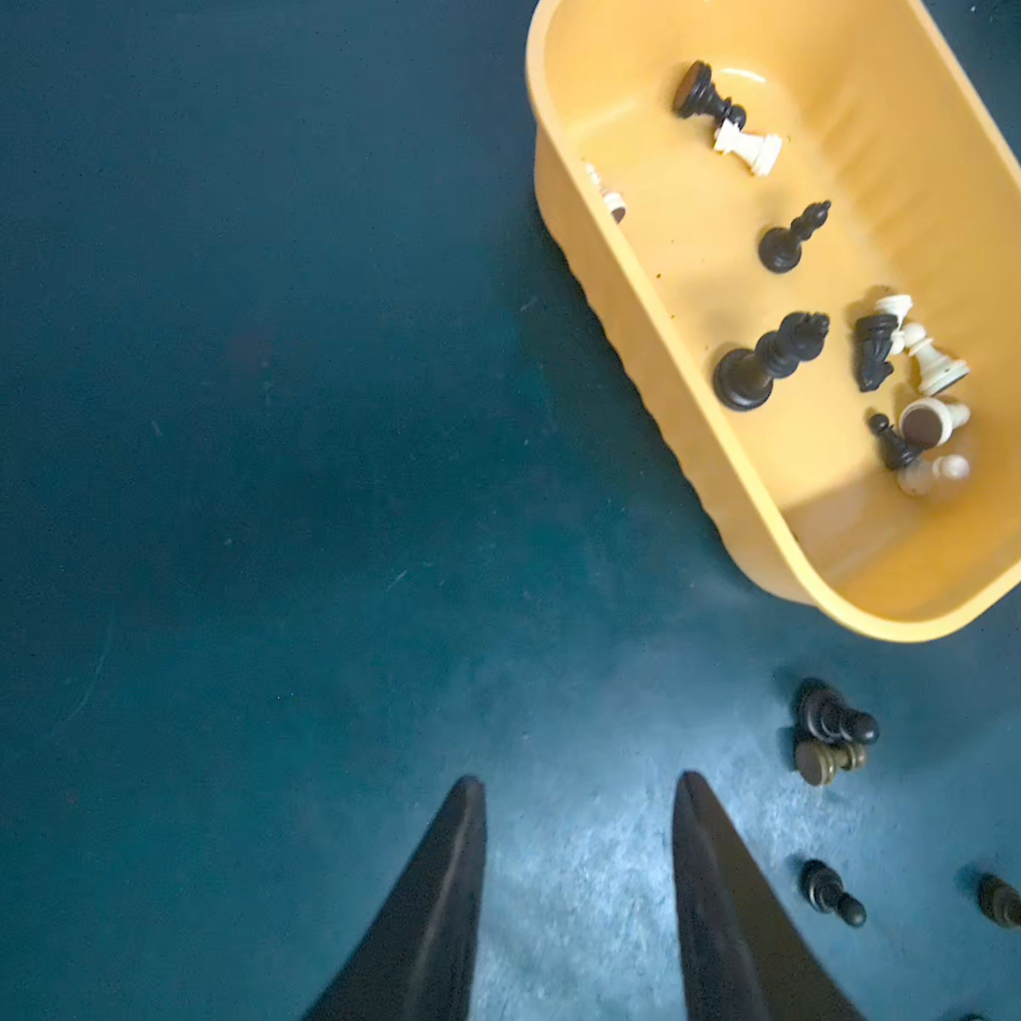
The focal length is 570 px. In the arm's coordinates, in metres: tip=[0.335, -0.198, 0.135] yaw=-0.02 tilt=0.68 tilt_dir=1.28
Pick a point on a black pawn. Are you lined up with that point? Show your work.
Black pawn: pixel (780, 246)
Spot straight below the gripper: (509, 704)
Error right in the image ≈ 0.113 m
Error up in the image ≈ 0.180 m
Image right, in the arm's axes = (cos(yaw), sin(yaw)) = (cos(-0.02), sin(-0.02)) = (1.000, -0.020)
Image up, in the arm's axes = (-sin(yaw), cos(yaw)) = (0.020, 1.000)
Move = error right × image right + error up × image up = 0.113 × (1.000, -0.020) + 0.180 × (0.020, 1.000) = (0.117, 0.178) m
Target = tip + move = (0.335, -0.198) + (0.117, 0.178) = (0.452, -0.020) m
Distance to move = √(0.117² + 0.178²) = 0.213 m
Lined up (within 0.02 m)? 0.213 ≥ 0.02, so no
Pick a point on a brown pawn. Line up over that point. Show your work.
Brown pawn: pixel (1001, 902)
Spot straight below the gripper: (509, 704)
Error right in the image ≈ 0.203 m
Error up in the image ≈ -0.078 m
Image right, in the arm's axes = (cos(yaw), sin(yaw)) = (cos(-0.02), sin(-0.02)) = (1.000, -0.020)
Image up, in the arm's axes = (-sin(yaw), cos(yaw)) = (0.020, 1.000)
Move = error right × image right + error up × image up = 0.203 × (1.000, -0.020) + (-0.078) × (0.020, 1.000) = (0.201, -0.082) m
Target = tip + move = (0.335, -0.198) + (0.201, -0.082) = (0.536, -0.280) m
Distance to move = √(0.201² + (-0.082)²) = 0.217 m
Already lined up (within 0.02 m)? 0.217 ≥ 0.02, so no
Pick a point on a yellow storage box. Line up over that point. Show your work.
Yellow storage box: pixel (842, 76)
Spot straight below the gripper: (509, 704)
Error right in the image ≈ 0.136 m
Error up in the image ≈ 0.247 m
Image right, in the arm's axes = (cos(yaw), sin(yaw)) = (cos(-0.02), sin(-0.02)) = (1.000, -0.020)
Image up, in the arm's axes = (-sin(yaw), cos(yaw)) = (0.020, 1.000)
Move = error right × image right + error up × image up = 0.136 × (1.000, -0.020) + 0.247 × (0.020, 1.000) = (0.141, 0.244) m
Target = tip + move = (0.335, -0.198) + (0.141, 0.244) = (0.476, 0.046) m
Distance to move = √(0.141² + 0.244²) = 0.282 m
Already lined up (within 0.02 m)? 0.282 ≥ 0.02, so no
